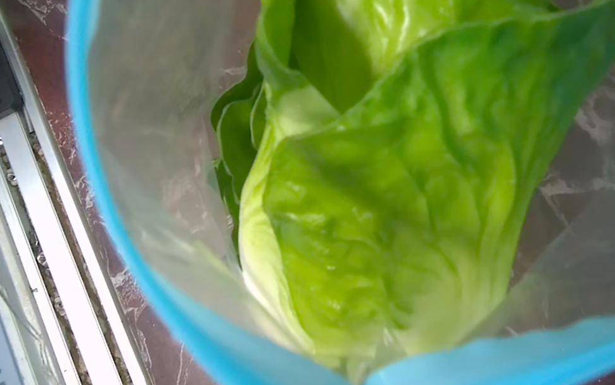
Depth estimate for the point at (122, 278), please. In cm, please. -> The camera sees the point at (122, 278) at a depth of 40.0 cm.
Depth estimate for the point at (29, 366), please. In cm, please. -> The camera sees the point at (29, 366) at a depth of 40.0 cm.
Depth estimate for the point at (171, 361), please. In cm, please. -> The camera sees the point at (171, 361) at a depth of 38.9 cm.
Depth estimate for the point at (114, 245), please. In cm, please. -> The camera sees the point at (114, 245) at a depth of 40.5 cm.
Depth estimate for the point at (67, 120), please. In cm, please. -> The camera sees the point at (67, 120) at a depth of 42.2 cm.
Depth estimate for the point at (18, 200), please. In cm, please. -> The camera sees the point at (18, 200) at a depth of 42.0 cm.
